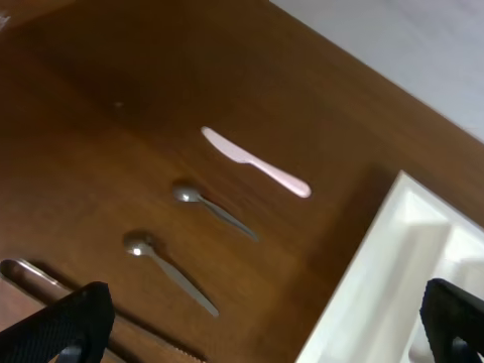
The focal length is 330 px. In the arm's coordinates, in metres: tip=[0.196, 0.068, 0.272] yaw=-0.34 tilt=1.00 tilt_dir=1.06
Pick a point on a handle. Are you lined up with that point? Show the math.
Handle: at (290, 182)
Going straight down, the gripper lands at: (198, 348)
Offset right in the picture ≈ 0.102 m
Offset up in the picture ≈ 0.208 m
Picture right, in the arm's axes = (cos(yaw), sin(yaw)) = (cos(-0.34), sin(-0.34)) = (0.943, -0.333)
Picture up, in the arm's axes = (-sin(yaw), cos(yaw)) = (0.333, 0.943)
Move = offset right · picture right + offset up · picture up = 0.102 · (0.943, -0.333) + 0.208 · (0.333, 0.943) = (0.165, 0.162) m
New position = tip + move = (0.196, 0.068) + (0.165, 0.162) = (0.361, 0.230) m
Distance to move = √(0.165² + 0.162²) = 0.231 m
Lined up (within 0.02 m)? 0.231 ≥ 0.02, so no
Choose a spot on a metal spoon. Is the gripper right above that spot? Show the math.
Metal spoon: at (187, 195)
Going straight down, the gripper lands at: (198, 348)
Offset right in the picture ≈ -0.033 m
Offset up in the picture ≈ 0.170 m
Picture right, in the arm's axes = (cos(yaw), sin(yaw)) = (cos(-0.34), sin(-0.34)) = (0.943, -0.333)
Picture up, in the arm's axes = (-sin(yaw), cos(yaw)) = (0.333, 0.943)
Move = offset right · picture right + offset up · picture up = -0.033 · (0.943, -0.333) + 0.170 · (0.333, 0.943) = (0.025, 0.171) m
New position = tip + move = (0.196, 0.068) + (0.025, 0.171) = (0.221, 0.239) m
Distance to move = √(0.025² + 0.171²) = 0.173 m
Lined up (within 0.02 m)? 0.173 ≥ 0.02, so no
